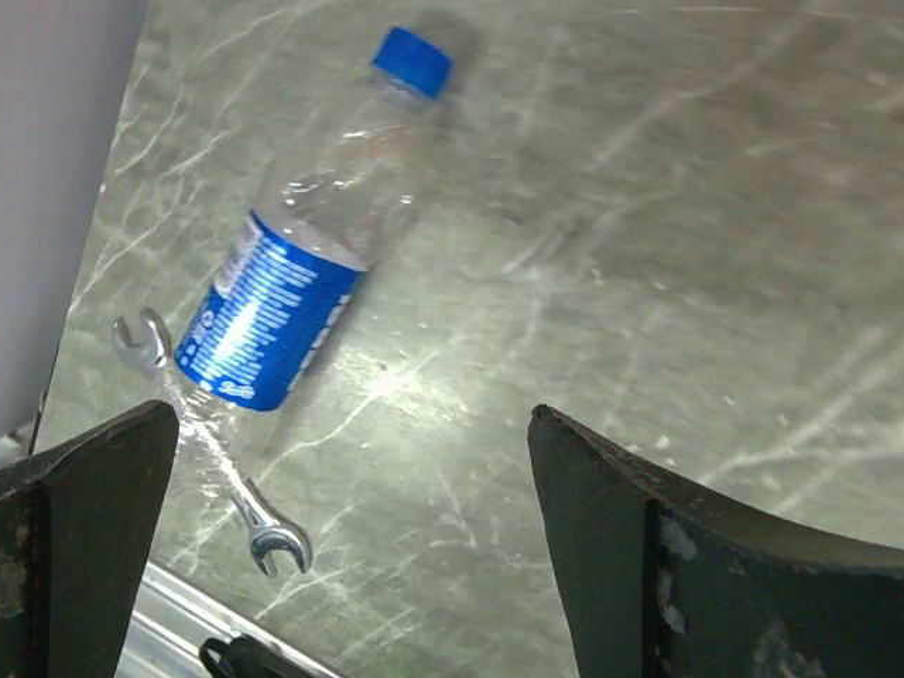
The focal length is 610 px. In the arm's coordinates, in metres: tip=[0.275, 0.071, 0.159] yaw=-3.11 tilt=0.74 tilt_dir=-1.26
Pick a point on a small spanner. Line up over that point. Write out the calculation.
Small spanner: at (274, 536)
Where the gripper would land: (440, 324)
Offset right in the picture ≈ -0.091 m
Offset up in the picture ≈ -0.126 m
Picture right, in the arm's axes = (cos(yaw), sin(yaw)) = (cos(-3.11), sin(-3.11)) = (-1.000, -0.032)
Picture up, in the arm's axes = (-sin(yaw), cos(yaw)) = (0.032, -1.000)
Move = offset right · picture right + offset up · picture up = -0.091 · (-1.000, -0.032) + (-0.126) · (0.032, -1.000) = (0.087, 0.129) m
New position = tip + move = (0.275, 0.071) + (0.087, 0.129) = (0.362, 0.200) m
Distance to move = √(0.087² + 0.129²) = 0.156 m
Lined up already (within 0.02 m)? 0.156 ≥ 0.02, so no
